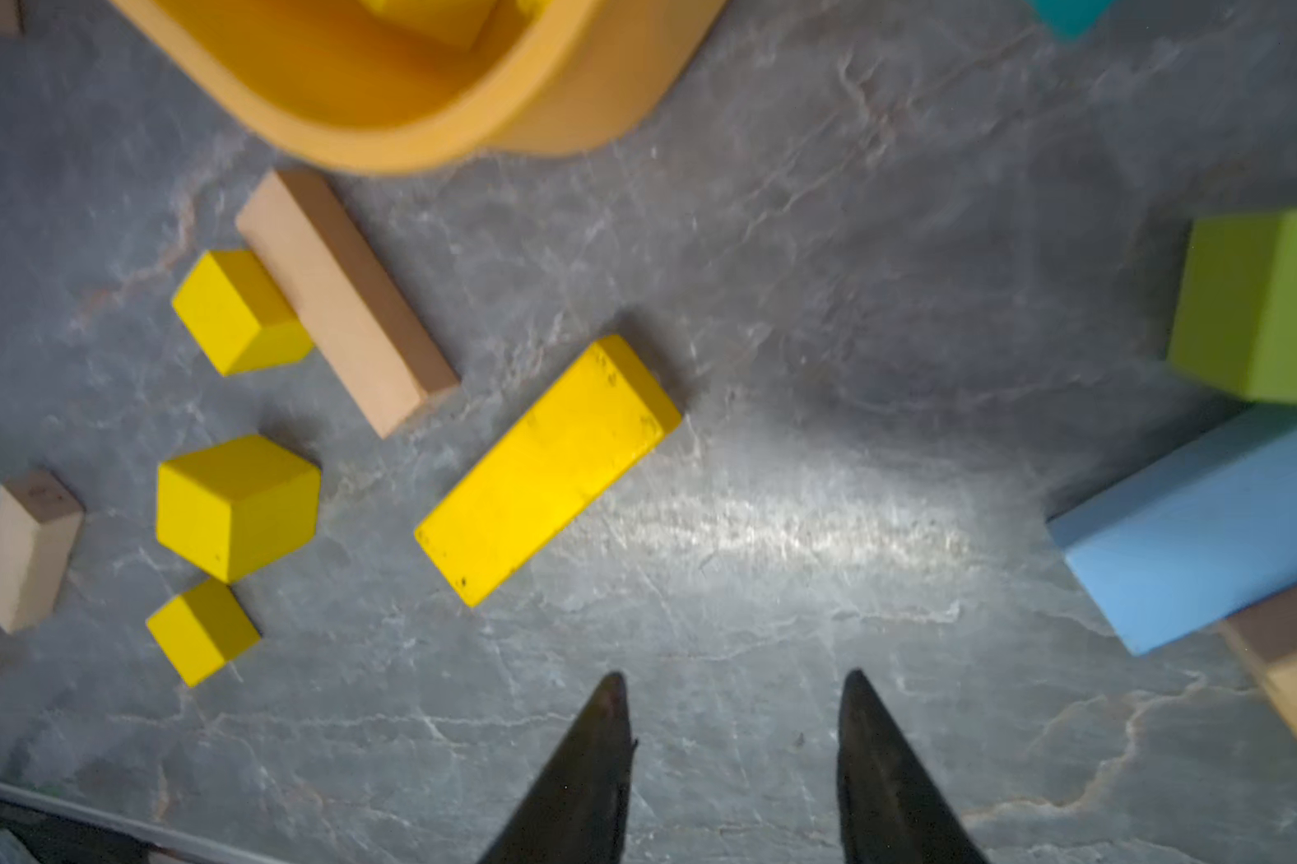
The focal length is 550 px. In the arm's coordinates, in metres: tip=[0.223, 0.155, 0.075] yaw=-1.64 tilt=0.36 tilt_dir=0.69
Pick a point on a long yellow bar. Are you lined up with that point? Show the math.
Long yellow bar: pixel (606, 415)
Spot straight below the gripper: (789, 537)
Gap right in the picture ≈ -0.047 m
Gap up in the picture ≈ 0.034 m
Picture right, in the arm's axes = (cos(yaw), sin(yaw)) = (cos(-1.64), sin(-1.64)) = (-0.069, -0.998)
Picture up, in the arm's axes = (-sin(yaw), cos(yaw)) = (0.998, -0.069)
Move = gap right · picture right + gap up · picture up = -0.047 · (-0.069, -0.998) + 0.034 · (0.998, -0.069) = (0.037, 0.045) m
New position = tip + move = (0.223, 0.155) + (0.037, 0.045) = (0.260, 0.200) m
Length of the move = √(0.037² + 0.045²) = 0.058 m
Lined up (within 0.02 m)? 0.058 ≥ 0.02, so no
